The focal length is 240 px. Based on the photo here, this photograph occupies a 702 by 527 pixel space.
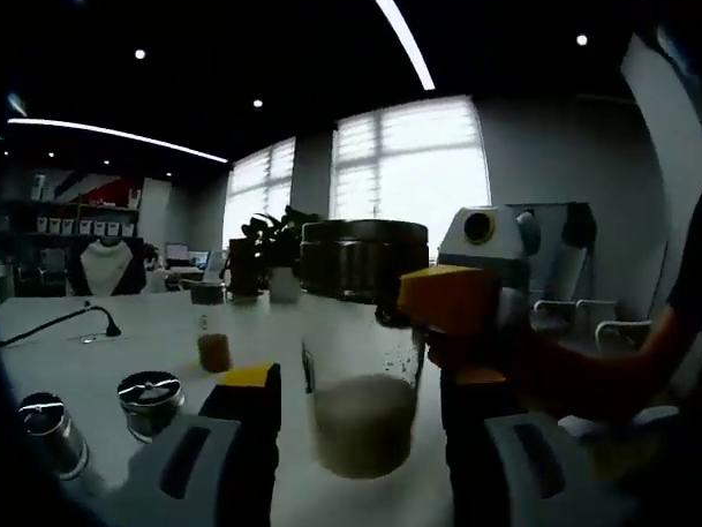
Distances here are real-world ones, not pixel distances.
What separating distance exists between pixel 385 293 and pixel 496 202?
2246 mm

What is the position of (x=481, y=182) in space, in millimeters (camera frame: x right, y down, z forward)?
(1219, -759, 1956)

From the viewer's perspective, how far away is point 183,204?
13.924 ft

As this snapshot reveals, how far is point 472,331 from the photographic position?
7.8cm

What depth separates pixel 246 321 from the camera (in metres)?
0.57

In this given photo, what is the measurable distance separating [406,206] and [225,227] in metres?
3.17

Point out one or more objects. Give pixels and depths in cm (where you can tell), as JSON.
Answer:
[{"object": "white table", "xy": [137, 330]}, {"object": "small brown bottle", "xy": [214, 349], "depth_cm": 28.1}]

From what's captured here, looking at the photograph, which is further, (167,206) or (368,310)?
(167,206)

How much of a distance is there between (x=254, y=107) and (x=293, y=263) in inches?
115.61

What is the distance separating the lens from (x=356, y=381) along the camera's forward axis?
87 mm

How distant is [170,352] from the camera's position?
30.5 centimetres

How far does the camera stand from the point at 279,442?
6.40 inches

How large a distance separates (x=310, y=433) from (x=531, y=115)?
2770 millimetres

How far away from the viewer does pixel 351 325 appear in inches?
3.32

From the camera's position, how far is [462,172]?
2.04m

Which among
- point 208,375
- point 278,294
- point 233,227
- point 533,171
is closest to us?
point 208,375

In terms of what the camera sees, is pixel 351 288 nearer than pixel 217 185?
Yes

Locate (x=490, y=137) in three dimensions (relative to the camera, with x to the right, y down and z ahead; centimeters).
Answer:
(132.5, -120.6, 181.6)
